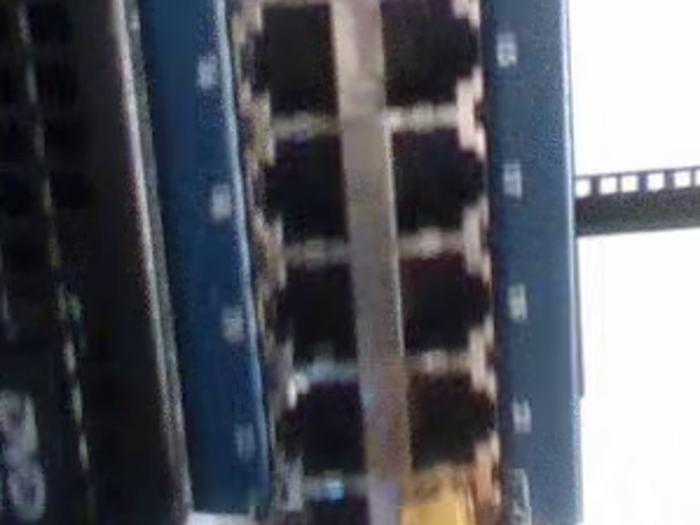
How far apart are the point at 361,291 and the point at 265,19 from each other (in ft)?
0.103

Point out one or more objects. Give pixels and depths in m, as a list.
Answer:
- blue switch (534,127): 0.152 m

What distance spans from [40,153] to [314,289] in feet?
0.113

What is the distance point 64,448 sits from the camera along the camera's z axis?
150mm

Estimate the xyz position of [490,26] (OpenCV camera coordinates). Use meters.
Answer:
(0.015, -0.025, 0.148)

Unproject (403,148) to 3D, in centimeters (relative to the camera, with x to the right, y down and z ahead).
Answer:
(0.6, -1.2, 15.3)

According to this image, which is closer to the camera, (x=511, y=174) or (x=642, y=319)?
(x=511, y=174)

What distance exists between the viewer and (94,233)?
144 mm

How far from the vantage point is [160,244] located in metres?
0.151

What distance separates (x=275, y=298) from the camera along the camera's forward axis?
6.22 inches

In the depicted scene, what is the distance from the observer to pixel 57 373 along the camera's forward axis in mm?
147

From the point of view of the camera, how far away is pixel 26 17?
0.137 meters

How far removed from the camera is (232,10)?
0.147 m

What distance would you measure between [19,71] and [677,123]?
255.0cm

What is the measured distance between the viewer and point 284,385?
160 millimetres

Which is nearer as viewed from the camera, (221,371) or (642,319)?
(221,371)

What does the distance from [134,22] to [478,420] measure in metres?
0.059
